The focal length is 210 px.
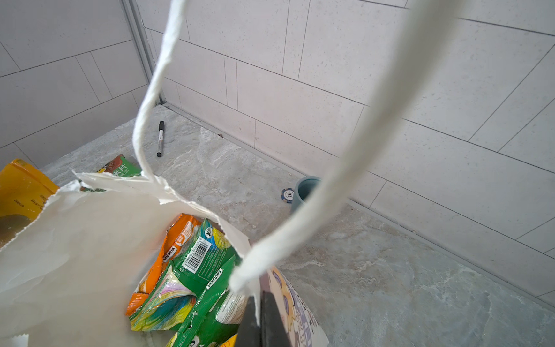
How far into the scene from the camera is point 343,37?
0.37 metres

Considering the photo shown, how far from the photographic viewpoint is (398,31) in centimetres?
33.0

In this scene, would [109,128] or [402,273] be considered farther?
[109,128]

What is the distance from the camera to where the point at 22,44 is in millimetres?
452

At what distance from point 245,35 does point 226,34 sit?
0.172 feet

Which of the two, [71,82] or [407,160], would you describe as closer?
[407,160]

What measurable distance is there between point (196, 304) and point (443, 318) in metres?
0.41

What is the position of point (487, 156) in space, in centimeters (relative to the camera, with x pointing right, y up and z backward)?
(31.8, 2.3, -35.7)

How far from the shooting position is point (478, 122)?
0.34m

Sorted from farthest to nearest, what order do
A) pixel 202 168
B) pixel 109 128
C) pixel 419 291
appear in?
pixel 109 128 > pixel 202 168 > pixel 419 291

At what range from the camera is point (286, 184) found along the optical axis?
0.52m

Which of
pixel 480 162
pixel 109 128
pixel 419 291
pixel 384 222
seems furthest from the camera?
pixel 109 128

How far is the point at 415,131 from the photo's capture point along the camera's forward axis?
0.39 metres

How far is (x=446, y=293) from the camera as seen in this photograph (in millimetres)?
396

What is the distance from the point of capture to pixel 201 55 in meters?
0.55

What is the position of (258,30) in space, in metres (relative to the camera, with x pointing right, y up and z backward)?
(-0.040, 0.263, -0.436)

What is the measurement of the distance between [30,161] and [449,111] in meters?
0.94

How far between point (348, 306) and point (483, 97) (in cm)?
34.8

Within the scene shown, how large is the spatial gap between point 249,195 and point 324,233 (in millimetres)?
181

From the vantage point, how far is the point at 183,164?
1.747 feet

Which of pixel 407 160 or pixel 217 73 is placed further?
pixel 217 73

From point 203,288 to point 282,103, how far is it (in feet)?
1.31

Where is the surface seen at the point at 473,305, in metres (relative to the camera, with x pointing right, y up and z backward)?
(0.337, -0.212, -0.389)
